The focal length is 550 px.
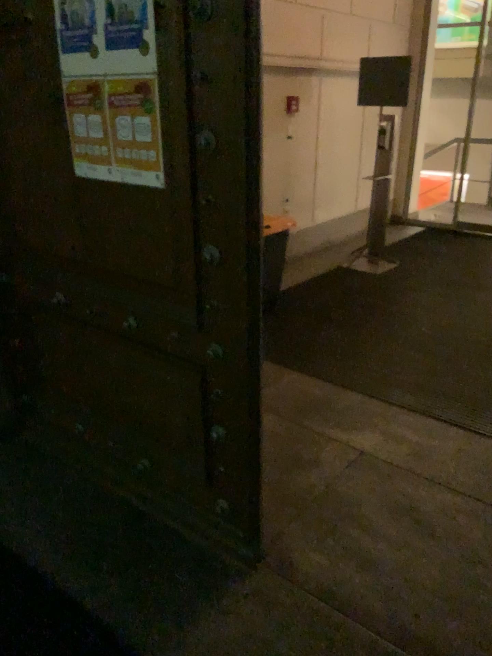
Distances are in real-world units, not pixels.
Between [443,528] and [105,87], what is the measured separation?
6.23 ft

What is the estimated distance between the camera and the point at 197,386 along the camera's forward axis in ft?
5.91

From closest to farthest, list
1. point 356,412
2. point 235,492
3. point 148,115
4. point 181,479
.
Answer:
point 148,115 → point 235,492 → point 181,479 → point 356,412

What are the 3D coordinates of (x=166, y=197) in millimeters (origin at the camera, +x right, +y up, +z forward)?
(-232, 366, 1627)

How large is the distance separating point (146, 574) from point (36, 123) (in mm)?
1577

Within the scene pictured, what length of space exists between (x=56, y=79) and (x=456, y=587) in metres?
2.10

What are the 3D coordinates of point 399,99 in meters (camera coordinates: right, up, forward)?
(1.38, 1.96, 4.89)

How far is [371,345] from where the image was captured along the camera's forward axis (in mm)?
3547

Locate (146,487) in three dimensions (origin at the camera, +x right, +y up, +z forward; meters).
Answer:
(-0.38, -0.64, 2.12)

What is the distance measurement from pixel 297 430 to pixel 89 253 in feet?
4.26

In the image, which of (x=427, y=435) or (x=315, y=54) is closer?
(x=427, y=435)

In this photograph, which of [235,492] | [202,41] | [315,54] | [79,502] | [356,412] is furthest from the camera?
[315,54]

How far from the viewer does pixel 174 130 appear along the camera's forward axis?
154cm

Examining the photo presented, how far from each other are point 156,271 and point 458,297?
3.33 metres

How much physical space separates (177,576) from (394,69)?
15.0ft

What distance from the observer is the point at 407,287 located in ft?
15.2

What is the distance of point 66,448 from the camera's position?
2.38m

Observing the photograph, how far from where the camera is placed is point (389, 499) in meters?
2.17

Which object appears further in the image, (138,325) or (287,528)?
(287,528)

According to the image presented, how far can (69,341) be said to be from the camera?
2242mm

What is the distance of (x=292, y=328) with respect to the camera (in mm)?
3826

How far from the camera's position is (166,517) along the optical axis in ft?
6.61

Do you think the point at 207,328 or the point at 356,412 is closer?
the point at 207,328
